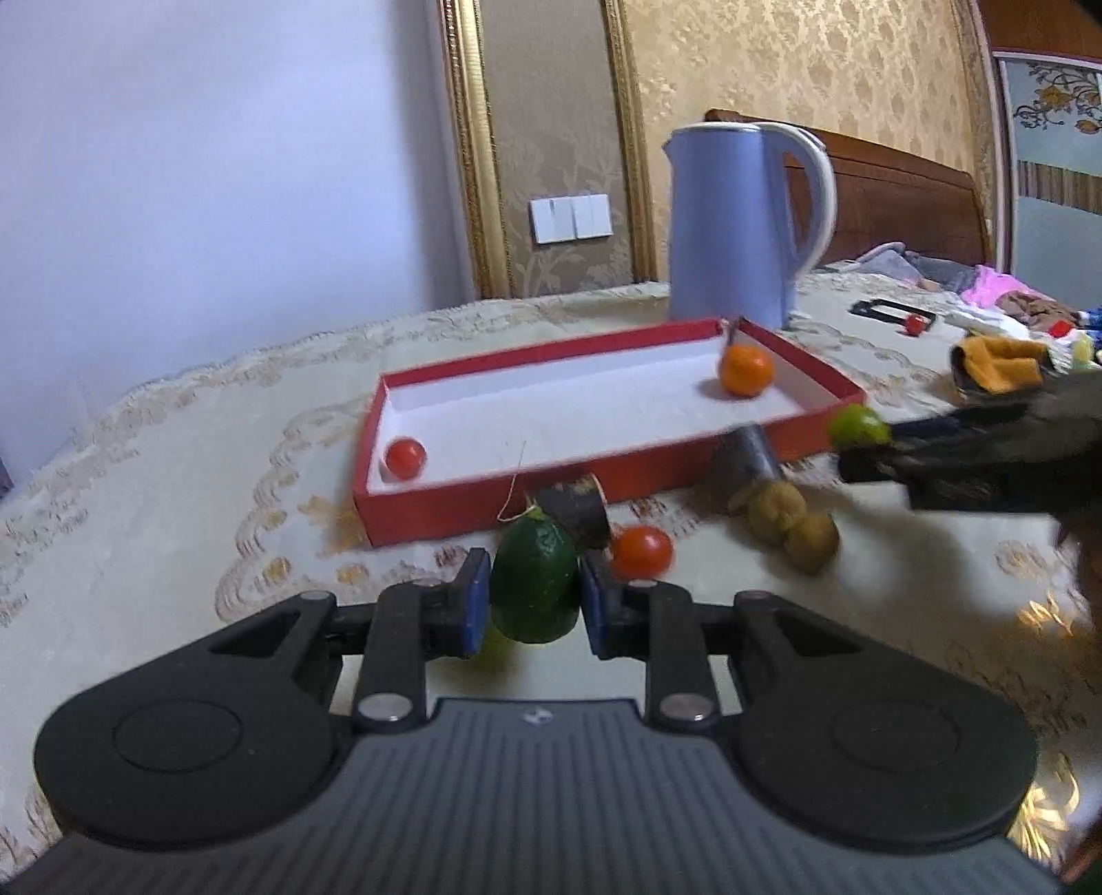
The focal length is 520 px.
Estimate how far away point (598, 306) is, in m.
0.662
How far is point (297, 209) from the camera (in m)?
0.852
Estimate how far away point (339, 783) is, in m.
0.046
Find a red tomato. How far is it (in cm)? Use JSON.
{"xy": [407, 455], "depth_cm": 30.8}
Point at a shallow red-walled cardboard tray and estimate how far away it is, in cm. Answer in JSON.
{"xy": [510, 412], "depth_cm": 38.5}
